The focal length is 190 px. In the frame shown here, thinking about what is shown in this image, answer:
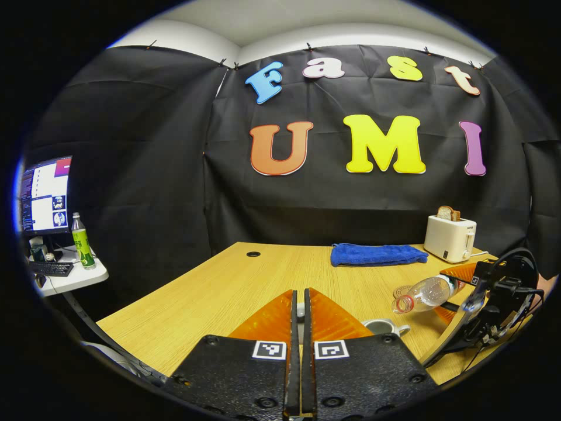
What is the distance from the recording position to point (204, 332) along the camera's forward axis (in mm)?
232

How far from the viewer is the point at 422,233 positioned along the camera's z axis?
60.9cm

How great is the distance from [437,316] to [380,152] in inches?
26.28

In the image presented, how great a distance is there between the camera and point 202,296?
0.357 meters

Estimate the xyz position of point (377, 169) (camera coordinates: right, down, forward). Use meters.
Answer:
(0.376, -0.188, 0.644)

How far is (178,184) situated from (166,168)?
0.104 m

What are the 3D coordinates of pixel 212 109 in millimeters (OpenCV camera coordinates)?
(-412, -660, 882)

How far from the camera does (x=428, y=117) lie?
1.750 ft

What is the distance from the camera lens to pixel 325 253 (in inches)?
25.76

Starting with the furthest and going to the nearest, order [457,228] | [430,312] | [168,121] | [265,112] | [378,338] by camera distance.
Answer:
[265,112], [168,121], [457,228], [430,312], [378,338]

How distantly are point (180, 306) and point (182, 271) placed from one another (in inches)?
20.97

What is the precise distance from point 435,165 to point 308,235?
0.646 meters

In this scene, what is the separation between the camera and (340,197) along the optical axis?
69.1cm

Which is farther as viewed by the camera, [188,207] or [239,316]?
[188,207]

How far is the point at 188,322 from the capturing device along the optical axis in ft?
0.836

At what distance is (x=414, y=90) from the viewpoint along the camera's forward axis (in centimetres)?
53.7

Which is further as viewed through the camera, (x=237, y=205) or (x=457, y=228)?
(x=237, y=205)

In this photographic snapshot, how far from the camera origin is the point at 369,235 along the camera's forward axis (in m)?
0.675

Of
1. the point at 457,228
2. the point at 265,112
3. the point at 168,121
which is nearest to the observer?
the point at 457,228

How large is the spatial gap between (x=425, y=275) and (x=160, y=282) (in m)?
1.012

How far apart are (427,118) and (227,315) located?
104.4 centimetres

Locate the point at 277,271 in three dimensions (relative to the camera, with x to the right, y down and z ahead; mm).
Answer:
(-11, 199, 518)

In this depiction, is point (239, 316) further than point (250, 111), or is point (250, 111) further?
point (250, 111)
